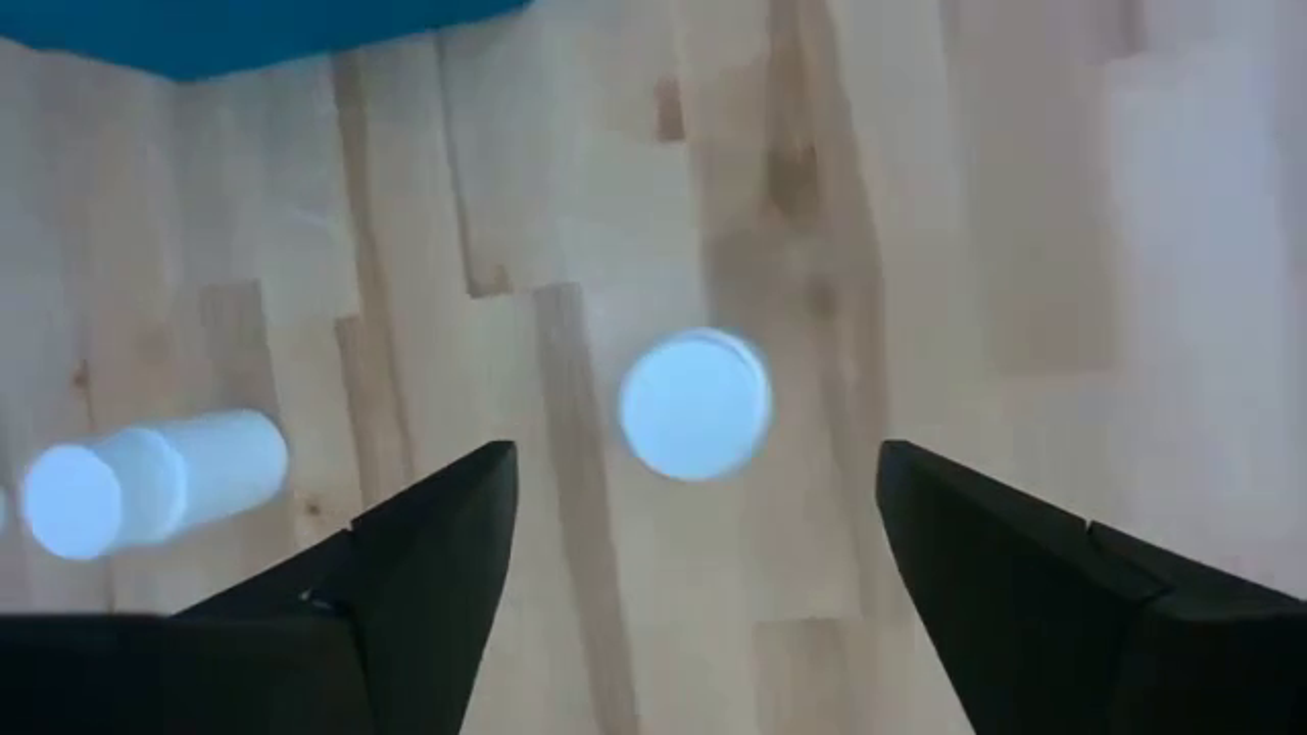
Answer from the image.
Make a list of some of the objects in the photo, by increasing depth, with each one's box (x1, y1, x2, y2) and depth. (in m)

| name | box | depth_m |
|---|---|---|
| white bottle | [619, 329, 772, 482] | 0.166 |
| white bottle | [20, 410, 288, 559] | 0.205 |

